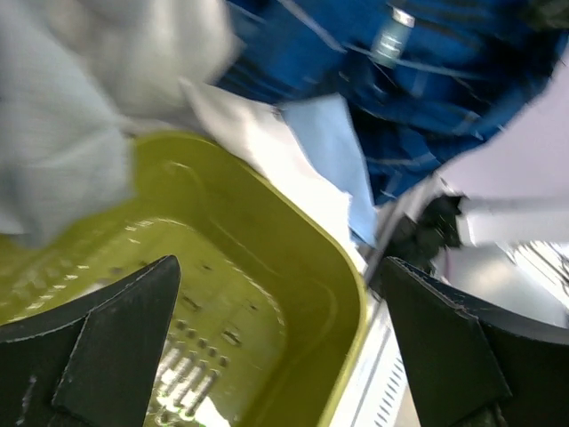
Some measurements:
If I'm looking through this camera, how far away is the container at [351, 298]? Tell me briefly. About 34.1 cm from the camera.
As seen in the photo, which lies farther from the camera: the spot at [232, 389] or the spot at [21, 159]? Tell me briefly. Farther: the spot at [232, 389]
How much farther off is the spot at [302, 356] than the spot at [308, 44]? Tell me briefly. Close to 13.2 cm.
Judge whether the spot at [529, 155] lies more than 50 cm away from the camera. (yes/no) Yes.
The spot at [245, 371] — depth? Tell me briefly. Roughly 39.7 cm from the viewpoint.
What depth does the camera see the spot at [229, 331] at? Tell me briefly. Close to 41.1 cm.
